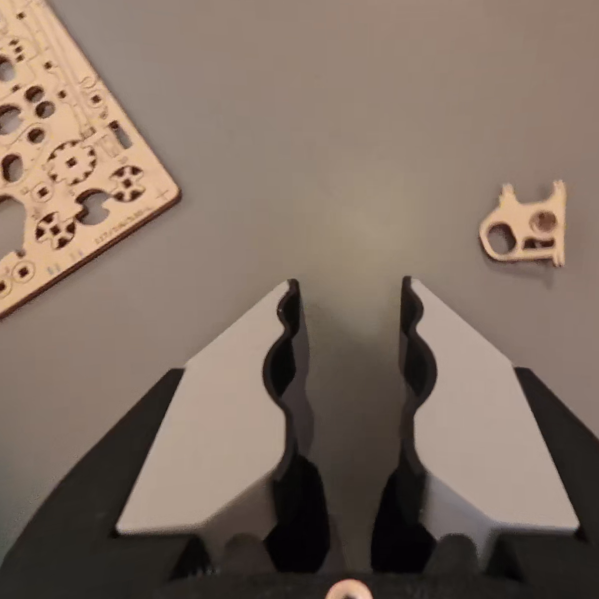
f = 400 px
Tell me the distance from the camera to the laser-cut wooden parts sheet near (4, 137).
In camera coordinates, the laser-cut wooden parts sheet near (4, 137) has a depth of 0.200 metres.
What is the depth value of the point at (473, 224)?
The camera is separated from the point at (473, 224) by 0.155 metres.
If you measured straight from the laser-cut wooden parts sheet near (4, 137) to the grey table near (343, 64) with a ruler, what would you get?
The Euclidean distance from the laser-cut wooden parts sheet near (4, 137) to the grey table near (343, 64) measures 0.150 metres.
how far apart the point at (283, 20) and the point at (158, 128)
The distance from the point at (283, 20) to the point at (158, 128) is 0.077 metres.
